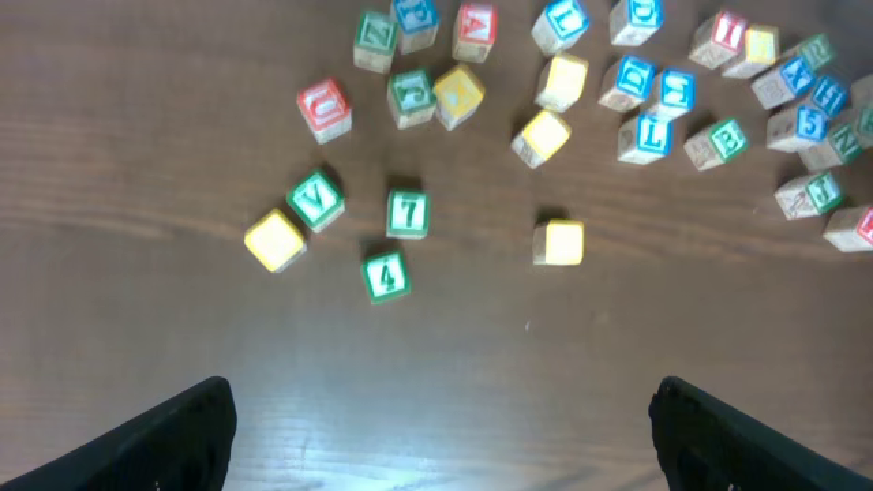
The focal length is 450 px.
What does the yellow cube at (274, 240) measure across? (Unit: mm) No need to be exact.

32

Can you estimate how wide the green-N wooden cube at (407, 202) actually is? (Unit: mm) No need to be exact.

30

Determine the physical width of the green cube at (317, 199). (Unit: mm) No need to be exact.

32

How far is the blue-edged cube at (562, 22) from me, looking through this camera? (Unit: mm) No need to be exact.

363

